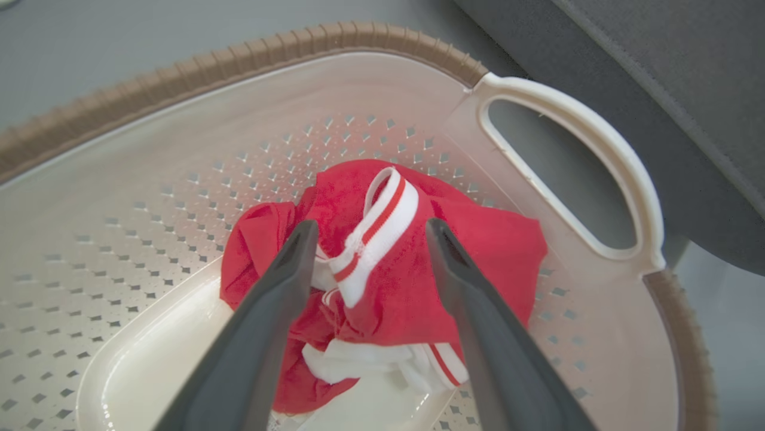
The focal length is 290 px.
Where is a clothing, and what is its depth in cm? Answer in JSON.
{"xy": [375, 327], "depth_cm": 12.8}
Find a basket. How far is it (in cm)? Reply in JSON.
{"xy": [136, 169], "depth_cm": 11.6}
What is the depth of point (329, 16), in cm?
34.6
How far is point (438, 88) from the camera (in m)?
0.145
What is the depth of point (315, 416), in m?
0.201
